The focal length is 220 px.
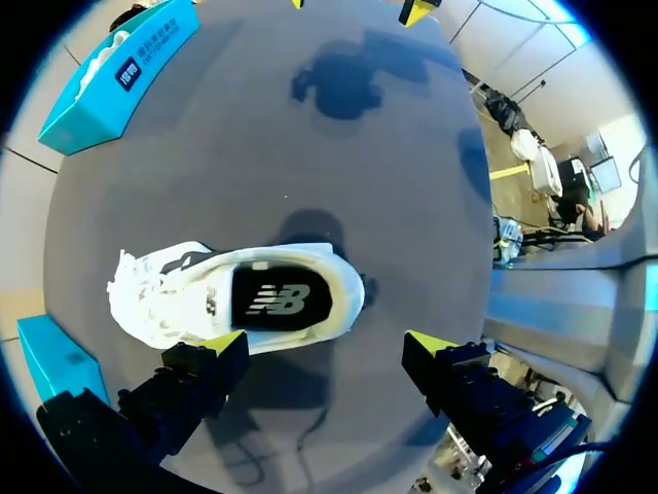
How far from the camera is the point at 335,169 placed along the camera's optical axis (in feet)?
0.801

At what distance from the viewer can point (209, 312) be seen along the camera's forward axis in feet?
0.417

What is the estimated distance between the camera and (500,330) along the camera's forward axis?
45.8 cm

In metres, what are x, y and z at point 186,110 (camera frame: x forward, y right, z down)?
(0.226, -0.214, -0.215)

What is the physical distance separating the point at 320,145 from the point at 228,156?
0.115 metres

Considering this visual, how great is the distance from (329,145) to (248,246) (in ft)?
0.506

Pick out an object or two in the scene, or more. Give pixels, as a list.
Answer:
- white shoe [236,303]

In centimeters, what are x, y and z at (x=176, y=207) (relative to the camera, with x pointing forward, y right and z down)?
(22.0, -18.8, -5.6)

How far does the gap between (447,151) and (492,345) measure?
0.943 m

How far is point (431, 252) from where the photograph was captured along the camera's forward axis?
25.1 cm

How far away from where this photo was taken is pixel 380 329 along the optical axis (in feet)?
0.782

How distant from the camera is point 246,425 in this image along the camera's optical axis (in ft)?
0.693

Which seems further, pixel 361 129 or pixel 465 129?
pixel 465 129

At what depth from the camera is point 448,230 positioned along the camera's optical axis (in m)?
0.256

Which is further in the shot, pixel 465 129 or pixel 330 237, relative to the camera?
pixel 465 129

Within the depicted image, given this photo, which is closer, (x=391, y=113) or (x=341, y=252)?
(x=341, y=252)

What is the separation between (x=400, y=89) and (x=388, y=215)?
0.745 feet

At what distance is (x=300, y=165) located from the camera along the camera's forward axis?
24.0cm
